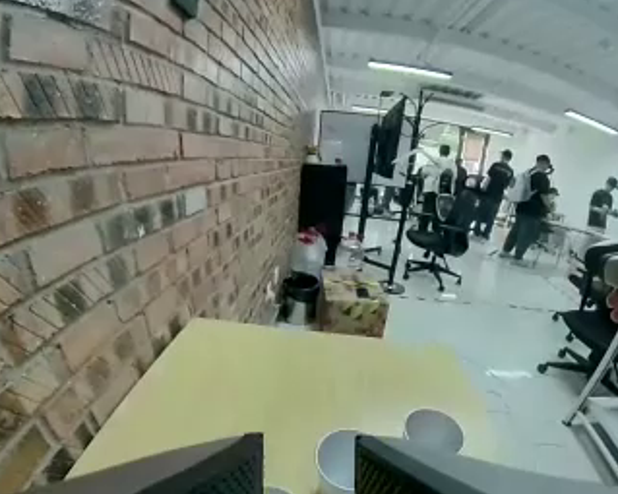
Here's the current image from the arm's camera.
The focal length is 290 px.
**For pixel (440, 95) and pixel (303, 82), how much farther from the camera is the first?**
2.24 m.

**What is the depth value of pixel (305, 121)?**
2.50 m.

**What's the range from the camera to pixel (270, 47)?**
1.12 m.

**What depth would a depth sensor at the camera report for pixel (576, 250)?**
3.51 m.

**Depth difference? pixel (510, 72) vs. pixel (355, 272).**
1.08 m.

